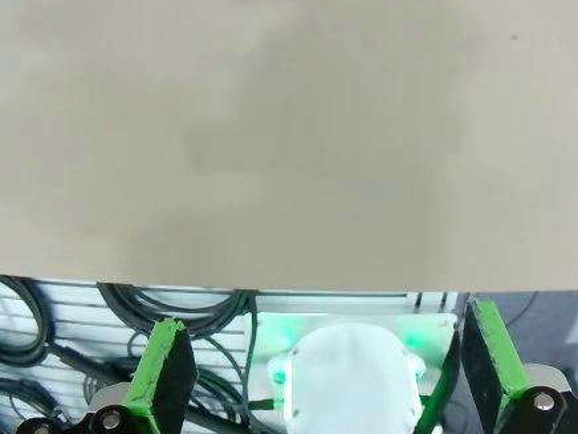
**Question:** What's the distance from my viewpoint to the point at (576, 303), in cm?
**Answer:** It's 147 centimetres away.

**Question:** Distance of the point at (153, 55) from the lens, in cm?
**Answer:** 25 centimetres from the camera.

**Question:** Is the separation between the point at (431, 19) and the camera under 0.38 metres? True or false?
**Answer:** true

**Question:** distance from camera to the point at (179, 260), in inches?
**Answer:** Close to 13 inches.

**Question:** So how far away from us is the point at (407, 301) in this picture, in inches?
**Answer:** Its depth is about 20 inches.

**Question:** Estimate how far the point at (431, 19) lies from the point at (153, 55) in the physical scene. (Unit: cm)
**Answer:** Roughly 15 centimetres.

